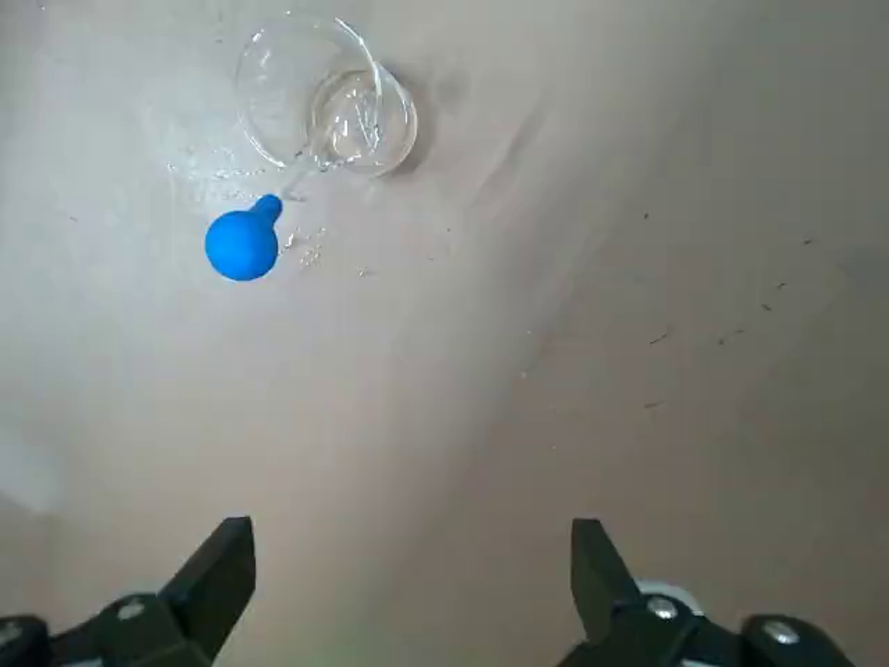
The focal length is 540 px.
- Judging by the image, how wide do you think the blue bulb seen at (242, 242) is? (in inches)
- 1.3 in
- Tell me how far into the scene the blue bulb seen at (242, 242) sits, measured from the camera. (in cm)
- 25.4 cm
